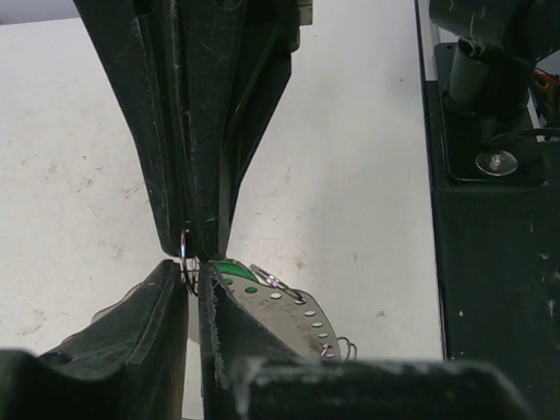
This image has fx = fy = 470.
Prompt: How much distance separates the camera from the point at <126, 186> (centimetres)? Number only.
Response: 44.6

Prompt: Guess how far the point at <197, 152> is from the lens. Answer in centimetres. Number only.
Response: 13.1

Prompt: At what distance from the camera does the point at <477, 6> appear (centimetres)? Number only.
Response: 36.4

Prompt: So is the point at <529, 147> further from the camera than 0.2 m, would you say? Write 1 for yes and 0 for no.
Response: 1

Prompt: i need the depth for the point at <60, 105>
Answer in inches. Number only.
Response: 21.7

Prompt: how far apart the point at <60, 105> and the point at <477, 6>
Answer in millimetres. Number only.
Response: 452

